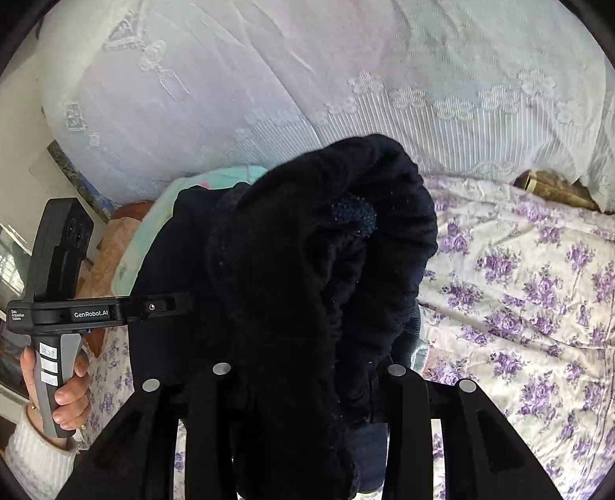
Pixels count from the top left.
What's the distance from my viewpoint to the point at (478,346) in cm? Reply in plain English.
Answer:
Roughly 25.1 cm.
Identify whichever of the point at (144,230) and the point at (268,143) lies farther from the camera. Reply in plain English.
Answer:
The point at (144,230) is further.
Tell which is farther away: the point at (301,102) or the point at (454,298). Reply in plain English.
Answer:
That would be the point at (301,102).
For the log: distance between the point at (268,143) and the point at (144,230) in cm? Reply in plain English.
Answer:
The distance is about 42.9 cm.
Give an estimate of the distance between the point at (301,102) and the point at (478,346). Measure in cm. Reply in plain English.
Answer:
About 44.8 cm apart.
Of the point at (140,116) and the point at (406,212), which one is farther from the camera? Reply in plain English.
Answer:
The point at (140,116) is deeper.
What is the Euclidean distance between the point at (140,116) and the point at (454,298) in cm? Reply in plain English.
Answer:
roughly 74.4 cm
